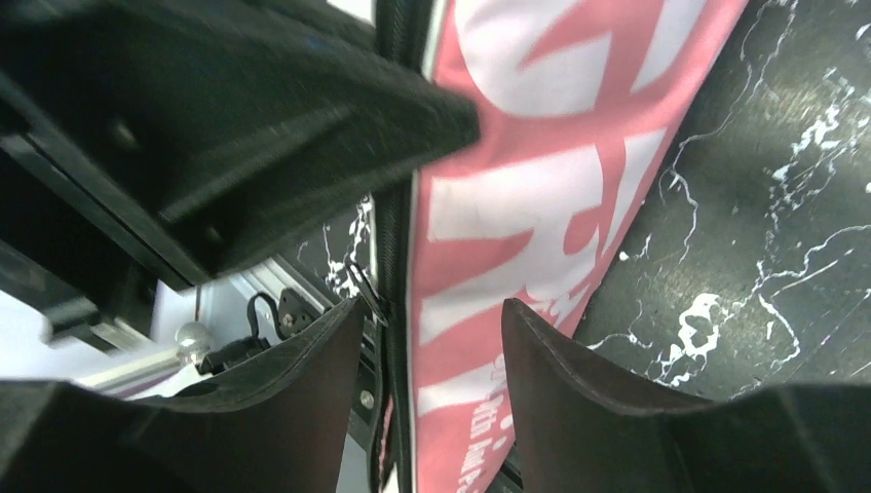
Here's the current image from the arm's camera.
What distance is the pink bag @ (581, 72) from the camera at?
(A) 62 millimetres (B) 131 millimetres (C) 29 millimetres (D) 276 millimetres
B
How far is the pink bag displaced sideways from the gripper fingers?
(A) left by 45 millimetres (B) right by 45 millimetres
B
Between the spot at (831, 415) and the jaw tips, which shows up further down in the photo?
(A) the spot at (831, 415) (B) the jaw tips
A
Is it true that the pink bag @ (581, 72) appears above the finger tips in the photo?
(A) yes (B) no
A
